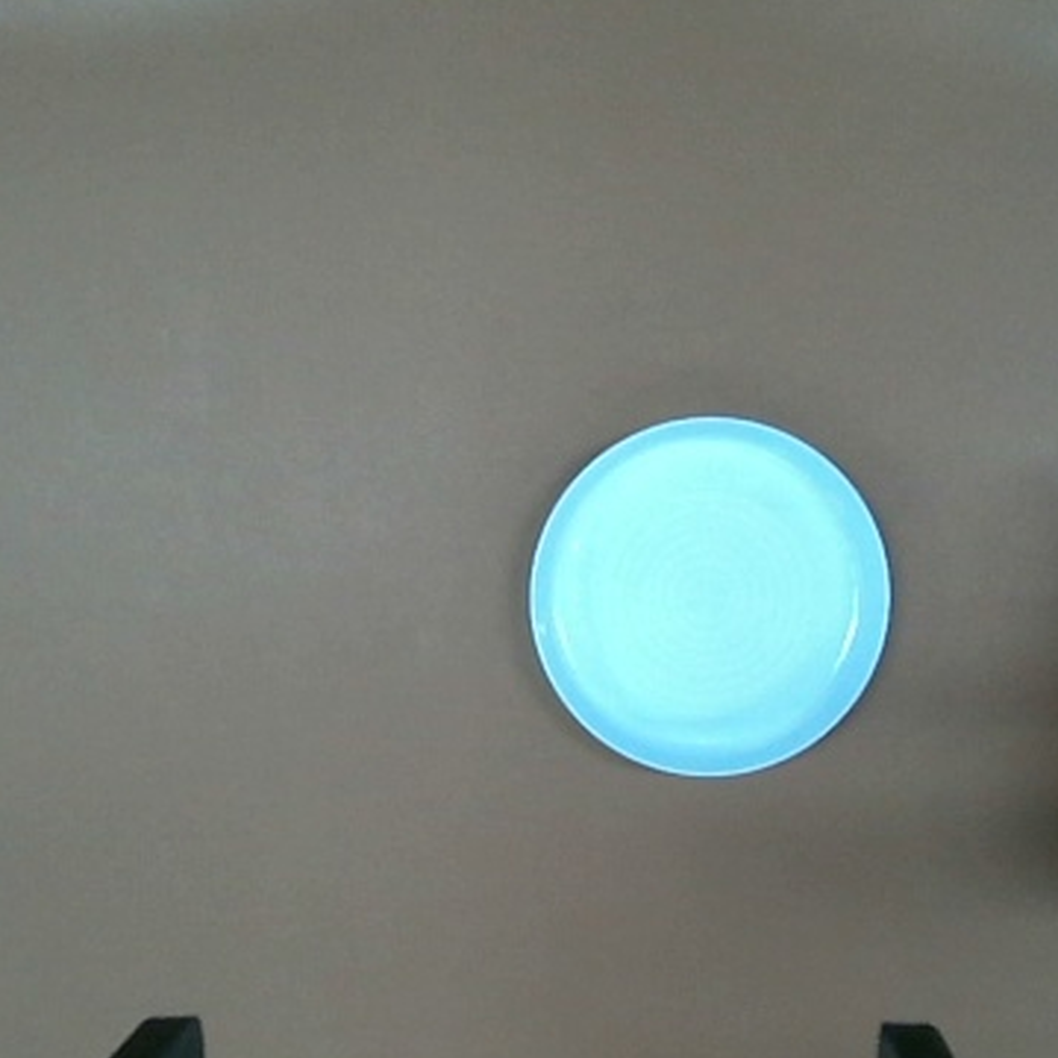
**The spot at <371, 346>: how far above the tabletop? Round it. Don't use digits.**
zero inches

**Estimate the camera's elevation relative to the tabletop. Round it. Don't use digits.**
twenty-four inches

